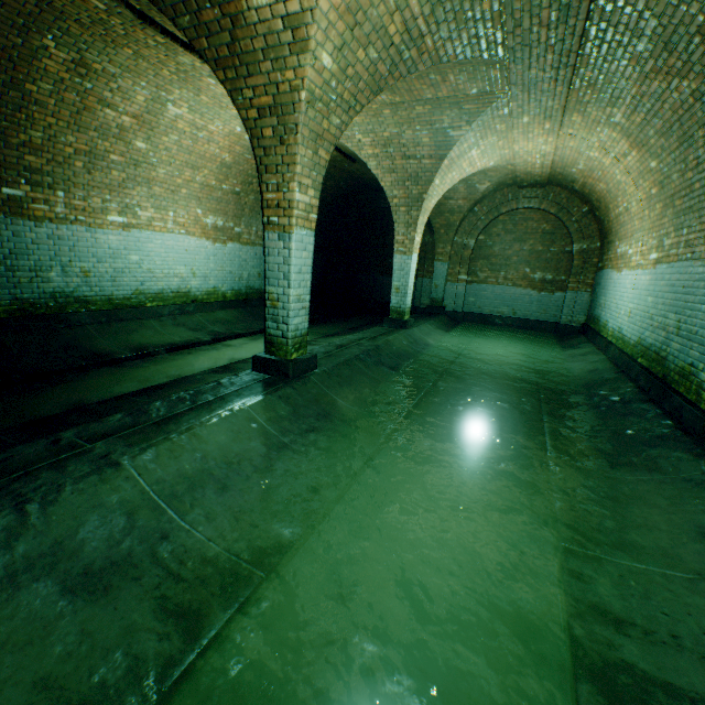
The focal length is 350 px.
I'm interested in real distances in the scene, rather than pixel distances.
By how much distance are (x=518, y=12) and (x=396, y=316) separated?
600 cm

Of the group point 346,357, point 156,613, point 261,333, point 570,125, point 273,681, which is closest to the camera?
point 273,681

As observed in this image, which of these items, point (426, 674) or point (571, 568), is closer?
point (426, 674)

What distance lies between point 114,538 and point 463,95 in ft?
24.2

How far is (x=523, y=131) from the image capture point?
271 inches

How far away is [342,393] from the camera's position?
4.80 metres

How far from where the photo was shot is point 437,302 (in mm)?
13008

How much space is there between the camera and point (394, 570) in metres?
2.38

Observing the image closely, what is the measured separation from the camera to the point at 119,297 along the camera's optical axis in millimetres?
7402

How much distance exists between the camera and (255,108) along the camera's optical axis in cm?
386

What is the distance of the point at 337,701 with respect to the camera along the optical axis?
5.40 ft

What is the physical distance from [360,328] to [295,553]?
8364 millimetres

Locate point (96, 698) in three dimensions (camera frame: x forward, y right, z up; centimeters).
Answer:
(148, -107, -145)

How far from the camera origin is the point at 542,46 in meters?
4.33

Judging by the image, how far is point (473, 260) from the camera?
42.1 ft

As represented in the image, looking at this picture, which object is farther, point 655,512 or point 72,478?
point 655,512

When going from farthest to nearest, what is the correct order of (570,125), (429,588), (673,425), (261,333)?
(261,333) → (570,125) → (673,425) → (429,588)

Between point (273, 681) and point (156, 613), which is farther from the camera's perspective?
point (156, 613)

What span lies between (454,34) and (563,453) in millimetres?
4992

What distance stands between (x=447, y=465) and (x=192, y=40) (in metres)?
5.16

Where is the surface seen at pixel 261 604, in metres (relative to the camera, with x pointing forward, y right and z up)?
(2.08, -0.54, -1.49)

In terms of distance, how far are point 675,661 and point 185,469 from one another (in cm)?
315

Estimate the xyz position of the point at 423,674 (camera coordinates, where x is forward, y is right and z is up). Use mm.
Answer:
(1780, 359, -1627)
